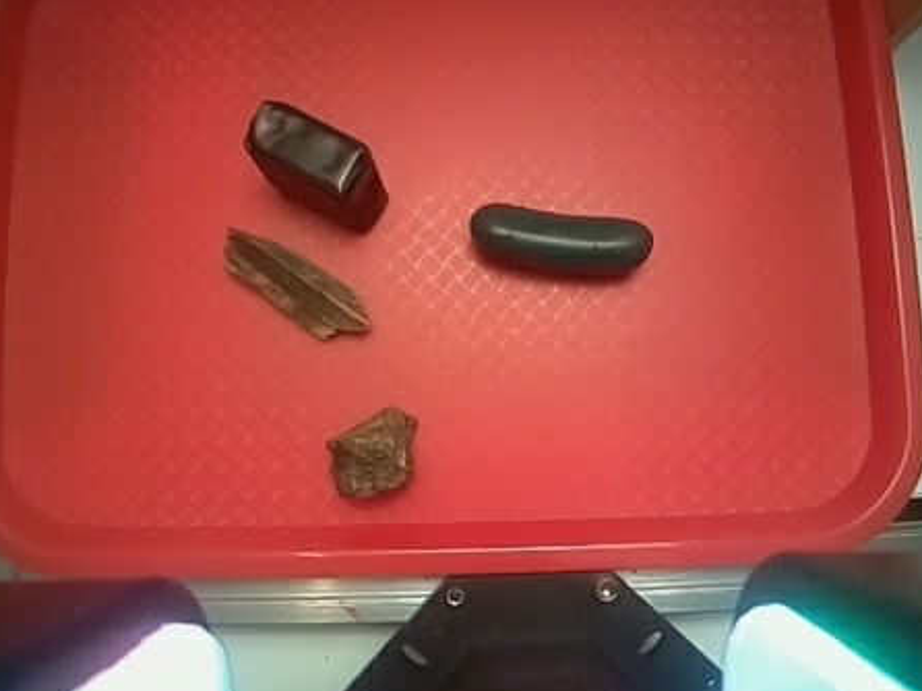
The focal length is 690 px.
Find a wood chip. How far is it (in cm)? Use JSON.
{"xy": [296, 282], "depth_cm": 28.6}
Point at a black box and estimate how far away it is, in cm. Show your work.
Location: (317, 164)
Edge pixels: (248, 129), (385, 203)
Size in pixels = √((385 - 248)² + (203 - 129)²) = 156 px
Real size ≈ 6.1 cm
Distance from the camera = focal length × real size / size in pixels = 690 × 6.1 / 156 = 27.0 cm
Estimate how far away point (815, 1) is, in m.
0.30
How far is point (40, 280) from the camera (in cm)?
29.9
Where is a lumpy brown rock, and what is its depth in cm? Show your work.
Location: (375, 454)
Edge pixels: (331, 479), (414, 438)
Size in pixels = √((414 - 331)² + (479 - 438)²) = 93 px
Real size ≈ 3.7 cm
Distance from the camera = focal length × real size / size in pixels = 690 × 3.7 / 93 = 27.5 cm
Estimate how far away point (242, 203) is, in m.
0.30
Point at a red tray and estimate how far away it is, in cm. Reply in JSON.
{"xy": [693, 110], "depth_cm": 29.9}
